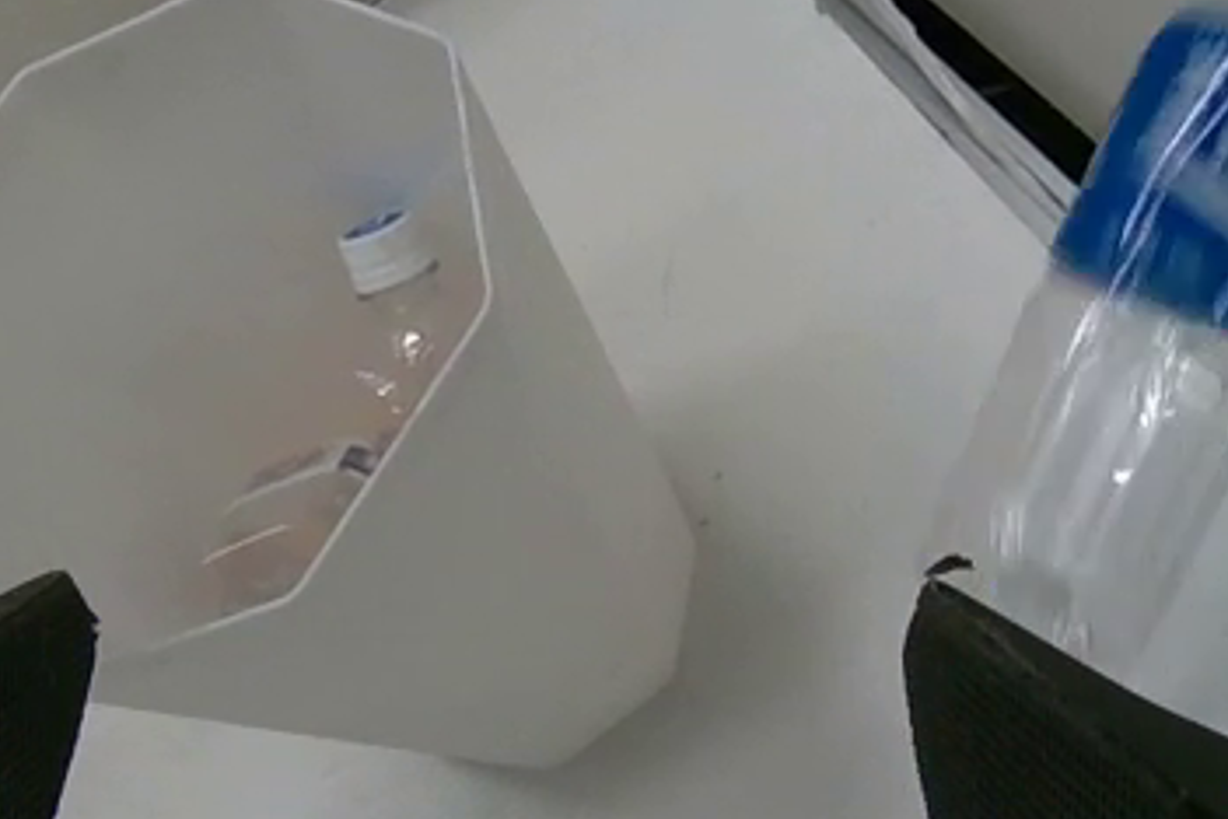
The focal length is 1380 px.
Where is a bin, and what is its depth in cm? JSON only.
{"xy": [110, 299], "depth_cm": 48.3}
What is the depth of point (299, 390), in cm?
53.8
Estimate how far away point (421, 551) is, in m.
0.356
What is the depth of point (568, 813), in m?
0.577
